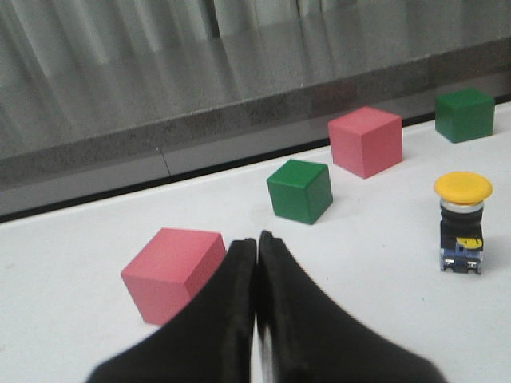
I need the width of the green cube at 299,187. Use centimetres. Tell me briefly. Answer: Close to 6.4 cm.
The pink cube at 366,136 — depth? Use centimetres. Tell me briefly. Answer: I'd say 43.0 cm.
